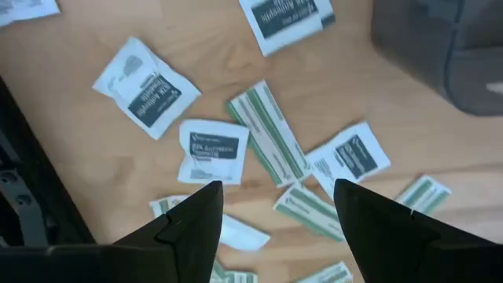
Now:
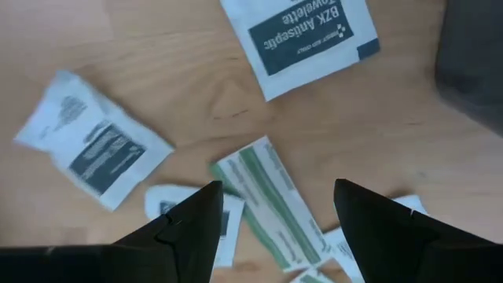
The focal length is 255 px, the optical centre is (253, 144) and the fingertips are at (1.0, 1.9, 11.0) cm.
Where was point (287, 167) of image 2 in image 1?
[279, 103]
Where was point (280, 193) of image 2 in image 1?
[274, 123]
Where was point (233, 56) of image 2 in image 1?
[241, 26]
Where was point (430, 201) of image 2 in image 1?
[377, 128]
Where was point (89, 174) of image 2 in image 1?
[142, 112]
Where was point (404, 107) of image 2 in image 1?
[354, 60]
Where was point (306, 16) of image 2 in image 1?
out of view
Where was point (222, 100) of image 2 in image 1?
[234, 57]
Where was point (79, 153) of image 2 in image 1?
[136, 96]
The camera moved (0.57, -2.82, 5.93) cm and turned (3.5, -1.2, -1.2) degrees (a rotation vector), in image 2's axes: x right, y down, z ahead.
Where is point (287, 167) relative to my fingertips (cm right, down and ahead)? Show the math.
Same point in image 1: (279, 103)
Lens distortion: small
With the camera's turn undone = (279, 103) rotated by (-3.5, 1.2, 1.2) degrees = (285, 119)
Disparity in y = 119 - 167 = -48 px
Pixels from centre = 119 - 144 = -25 px
Depth = (focal length * move down - pixels from centre * move ahead) / disparity = (255 * (-2.82) - (-25) * 5.93) / (-48) = (-719.1 - (-148.25)) / (-48) = -570.85 / (-48) = 11.9 cm
Right of the camera = (x - centre x) * depth / focal length = (287 - 253) * 11.9 / 255 = 1.6 cm
Down from the camera = (y - centre y) * depth / focal length = (167 - 144) * 11.9 / 255 = 1.1 cm
From the fingertips = (right, down, depth) - fingertips = (1.6, 1.1, 11.9) - (1.0, 1.9, 11.0) = (0.6, -0.8, 0.9) cm
If I closed now, would that point be between the fingertips? maybe
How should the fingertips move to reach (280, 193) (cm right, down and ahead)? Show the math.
Same point in image 1: (274, 123)
Lens distortion: small
With the camera's turn undone = (274, 123) rotated by (-3.5, 1.2, 1.2) degrees = (280, 139)
Disparity in y = 139 - 193 = -54 px
Pixels from centre = 139 - 144 = -5 px
Depth = (focal length * move down - pixels from centre * move ahead) / disparity = (255 * (-2.82) - (-5) * 5.93) / (-54) = (-719.1 - (-29.65)) / (-54) = -689.45 / (-54) = 12.8 cm
Right of the camera = (x - centre x) * depth / focal length = (280 - 253) * 12.8 / 255 = 1.4 cm
Down from the camera = (y - centre y) * depth / focal length = (193 - 144) * 12.8 / 255 = 2.5 cm
From the fingertips = (right, down, depth) - fingertips = (1.4, 2.5, 12.8) - (1.0, 1.9, 11.0) = (0.4, 0.6, 1.8) cm
If I closed now, would that point be between the fingertips? no
